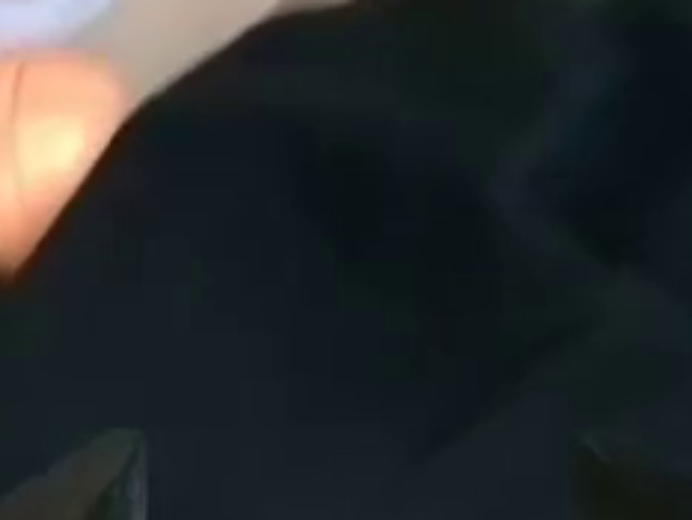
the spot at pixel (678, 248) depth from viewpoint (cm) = 23
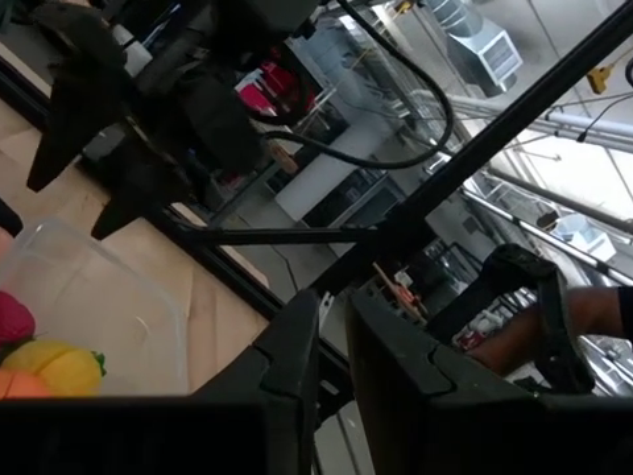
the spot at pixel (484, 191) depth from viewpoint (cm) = 517
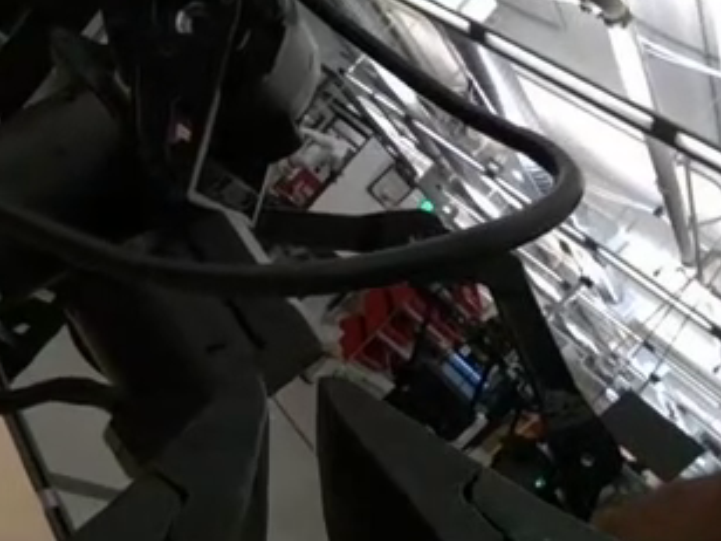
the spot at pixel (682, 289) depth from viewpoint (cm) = 518
